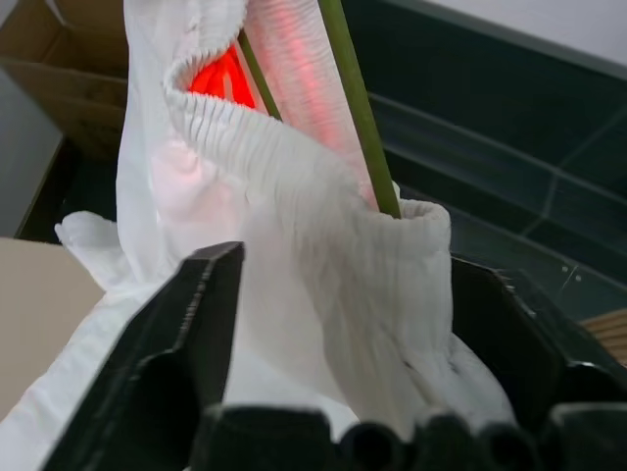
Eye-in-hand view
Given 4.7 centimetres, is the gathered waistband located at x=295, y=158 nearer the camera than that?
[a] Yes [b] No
[b] No
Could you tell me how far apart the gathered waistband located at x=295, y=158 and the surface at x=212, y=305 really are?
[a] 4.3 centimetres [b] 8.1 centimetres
[a] 4.3 centimetres
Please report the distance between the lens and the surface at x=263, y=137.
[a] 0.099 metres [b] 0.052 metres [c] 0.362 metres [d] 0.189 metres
[a] 0.099 metres
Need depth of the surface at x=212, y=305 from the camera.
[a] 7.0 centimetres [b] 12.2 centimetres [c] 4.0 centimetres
[a] 7.0 centimetres
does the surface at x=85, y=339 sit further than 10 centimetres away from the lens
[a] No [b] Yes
[b] Yes
